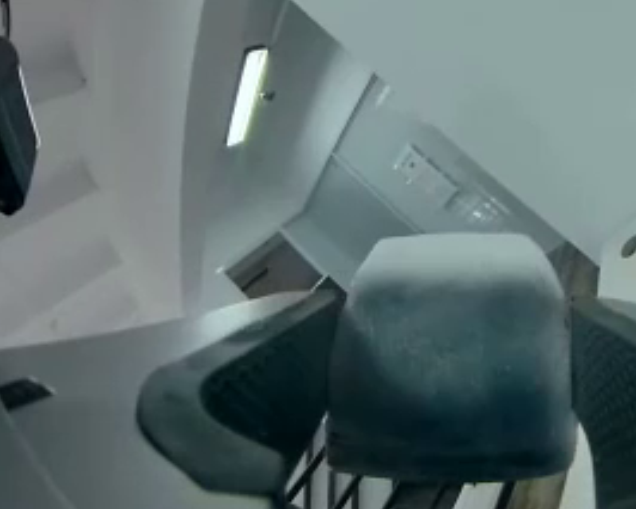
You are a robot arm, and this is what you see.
Q1. Which is more close to camera, the surface at (295, 123) or the surface at (598, 65)? Answer in a sentence.
A1. Of the two, the surface at (295, 123) and the surface at (598, 65), the one nearest the camera is the surface at (598, 65).

Q2. depth from camera for the surface at (591, 185)
Answer in a sentence.
A2. Looking through the camera, the surface at (591, 185) is about 68.0 cm away.

Q3. how far the surface at (598, 65) from the surface at (563, 75)
Answer in a sentence.
A3. The distance from the surface at (598, 65) to the surface at (563, 75) is 8.3 cm.

